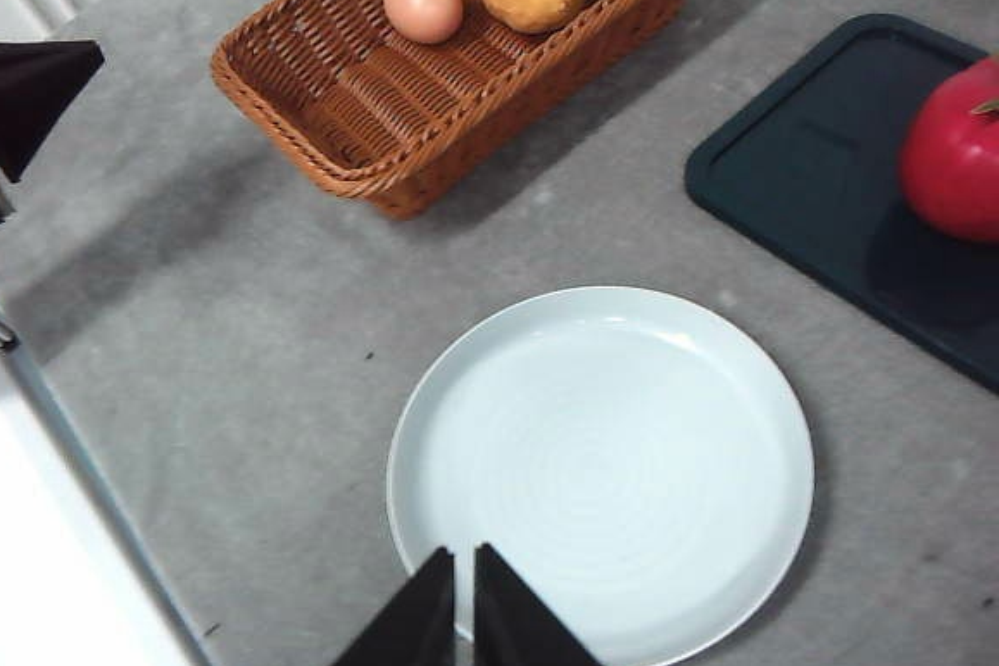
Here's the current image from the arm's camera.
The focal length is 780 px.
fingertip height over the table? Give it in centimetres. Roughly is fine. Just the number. 22
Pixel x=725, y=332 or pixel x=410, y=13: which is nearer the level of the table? pixel x=725, y=332
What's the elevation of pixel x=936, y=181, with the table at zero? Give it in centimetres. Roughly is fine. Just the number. 5
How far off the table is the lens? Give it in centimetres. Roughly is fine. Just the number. 34
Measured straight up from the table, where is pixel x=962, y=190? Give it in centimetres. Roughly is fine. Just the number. 5
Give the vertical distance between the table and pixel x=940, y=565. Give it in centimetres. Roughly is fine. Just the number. 0
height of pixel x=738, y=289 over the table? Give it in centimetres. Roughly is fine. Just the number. 0
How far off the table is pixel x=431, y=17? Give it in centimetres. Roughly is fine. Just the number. 3
